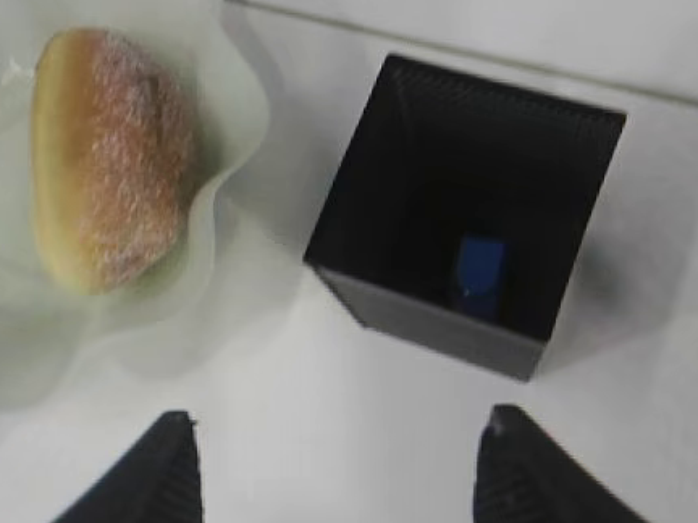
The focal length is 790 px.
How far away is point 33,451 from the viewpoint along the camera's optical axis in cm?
33.6

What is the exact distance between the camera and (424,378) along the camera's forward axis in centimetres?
31.5

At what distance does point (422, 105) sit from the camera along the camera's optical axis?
0.257 m

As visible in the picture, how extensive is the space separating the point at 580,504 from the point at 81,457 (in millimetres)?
285

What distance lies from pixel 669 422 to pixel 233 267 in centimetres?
18.4

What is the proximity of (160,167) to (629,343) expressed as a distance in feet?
0.635

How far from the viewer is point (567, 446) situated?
0.300 metres

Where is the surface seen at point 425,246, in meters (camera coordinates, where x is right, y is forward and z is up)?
(0.031, 0.323, 0.006)

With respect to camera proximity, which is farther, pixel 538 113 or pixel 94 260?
pixel 94 260

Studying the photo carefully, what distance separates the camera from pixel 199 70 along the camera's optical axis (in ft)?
1.088

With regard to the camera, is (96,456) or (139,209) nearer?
(139,209)

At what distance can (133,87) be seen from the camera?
11.99 inches

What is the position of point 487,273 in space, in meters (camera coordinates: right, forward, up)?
(0.051, 0.291, -0.004)

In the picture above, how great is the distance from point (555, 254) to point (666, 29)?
11.4 centimetres

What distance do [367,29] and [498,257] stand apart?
135 mm

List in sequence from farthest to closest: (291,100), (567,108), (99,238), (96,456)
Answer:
(291,100)
(96,456)
(99,238)
(567,108)

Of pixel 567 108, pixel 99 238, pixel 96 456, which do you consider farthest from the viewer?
pixel 96 456

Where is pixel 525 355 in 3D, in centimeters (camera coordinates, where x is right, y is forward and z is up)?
(5.2, 23.3, -2.8)

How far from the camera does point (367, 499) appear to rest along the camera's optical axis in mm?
307

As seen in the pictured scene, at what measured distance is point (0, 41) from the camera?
0.376 m

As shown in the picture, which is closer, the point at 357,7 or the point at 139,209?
the point at 139,209

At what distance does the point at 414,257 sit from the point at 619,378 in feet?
0.299

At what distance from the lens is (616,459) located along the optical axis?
29.6cm
